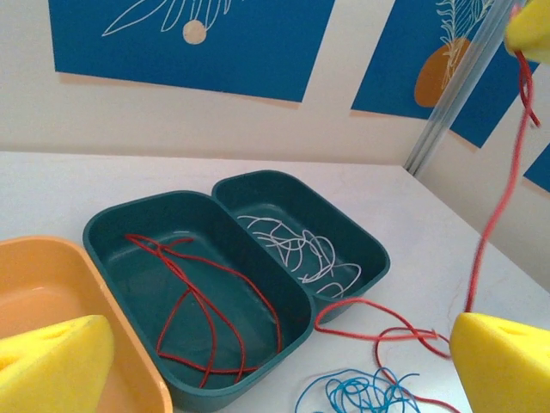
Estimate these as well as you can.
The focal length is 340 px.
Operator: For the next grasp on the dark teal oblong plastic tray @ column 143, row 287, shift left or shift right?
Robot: Left
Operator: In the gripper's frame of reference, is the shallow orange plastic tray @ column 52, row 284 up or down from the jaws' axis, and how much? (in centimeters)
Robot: 14.8cm down
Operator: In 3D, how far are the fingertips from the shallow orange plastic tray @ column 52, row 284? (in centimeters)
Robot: 34.0cm
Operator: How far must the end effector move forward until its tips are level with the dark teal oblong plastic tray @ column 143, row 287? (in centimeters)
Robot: 23.1cm
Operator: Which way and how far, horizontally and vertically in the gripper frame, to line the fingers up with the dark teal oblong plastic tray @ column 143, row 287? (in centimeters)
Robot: 15.1cm left / 17.5cm down
